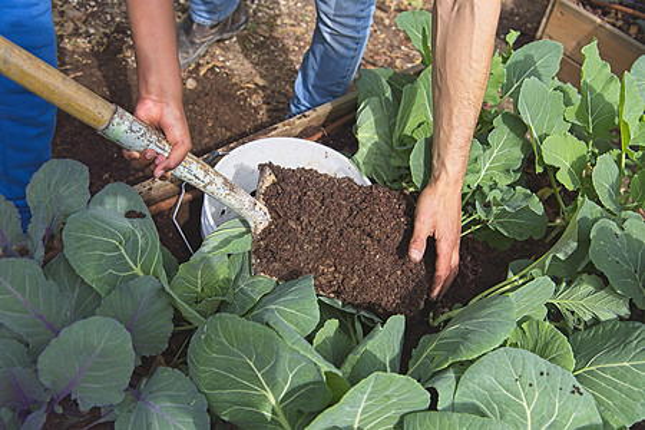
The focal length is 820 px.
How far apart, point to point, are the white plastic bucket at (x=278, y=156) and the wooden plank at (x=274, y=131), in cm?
about 9.3 centimeters

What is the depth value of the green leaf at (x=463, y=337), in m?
about 1.059 meters

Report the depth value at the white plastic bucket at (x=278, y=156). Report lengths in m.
about 1.396 meters

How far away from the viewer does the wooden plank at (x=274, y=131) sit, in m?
about 1.473 meters

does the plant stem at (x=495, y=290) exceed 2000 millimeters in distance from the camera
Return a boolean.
false

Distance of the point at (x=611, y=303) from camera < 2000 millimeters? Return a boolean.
true

